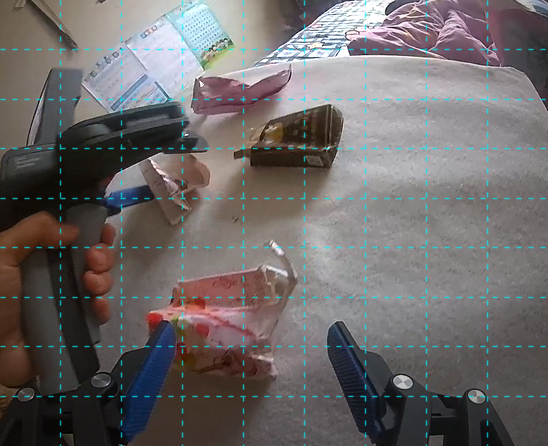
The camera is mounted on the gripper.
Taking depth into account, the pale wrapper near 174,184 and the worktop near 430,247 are 21 cm apart.
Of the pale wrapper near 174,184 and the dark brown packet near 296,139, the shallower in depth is the dark brown packet.
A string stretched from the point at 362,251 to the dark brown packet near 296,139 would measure 10 cm.
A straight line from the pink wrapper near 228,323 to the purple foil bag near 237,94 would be 25 cm long.
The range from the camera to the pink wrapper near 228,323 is 13 cm.
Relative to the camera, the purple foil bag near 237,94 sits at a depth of 28 cm.
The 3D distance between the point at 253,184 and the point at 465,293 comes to 17 cm.
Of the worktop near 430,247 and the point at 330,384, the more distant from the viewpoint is the worktop near 430,247.
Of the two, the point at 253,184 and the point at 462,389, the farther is the point at 253,184.
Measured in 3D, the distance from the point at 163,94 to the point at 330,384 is 199 cm.
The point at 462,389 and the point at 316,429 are 8 cm apart.
